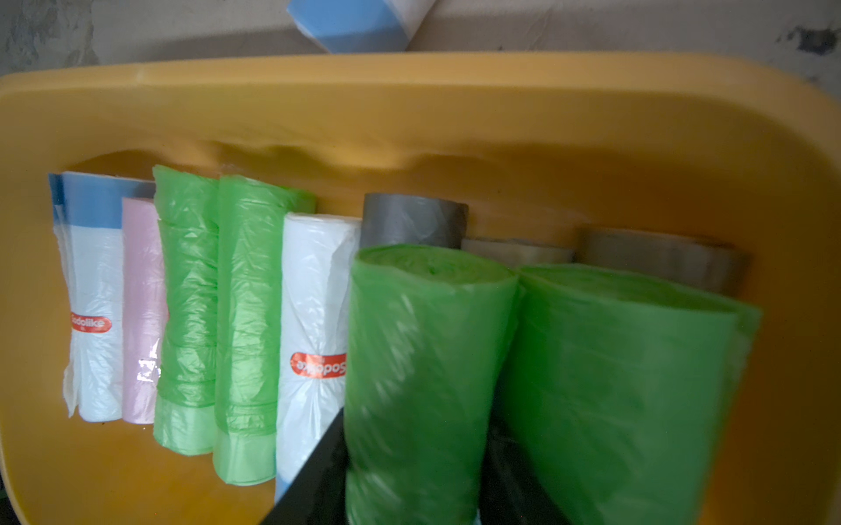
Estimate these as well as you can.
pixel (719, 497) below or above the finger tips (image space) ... below
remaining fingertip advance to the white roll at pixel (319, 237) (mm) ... 54
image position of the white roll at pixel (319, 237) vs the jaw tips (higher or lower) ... higher
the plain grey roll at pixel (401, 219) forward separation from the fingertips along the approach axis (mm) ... 45
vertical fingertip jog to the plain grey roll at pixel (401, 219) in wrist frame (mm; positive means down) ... -51
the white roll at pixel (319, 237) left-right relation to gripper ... left
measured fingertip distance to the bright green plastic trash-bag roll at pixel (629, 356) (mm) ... 64
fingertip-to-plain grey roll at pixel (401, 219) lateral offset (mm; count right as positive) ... -6
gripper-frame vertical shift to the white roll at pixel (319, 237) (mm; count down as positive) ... -40
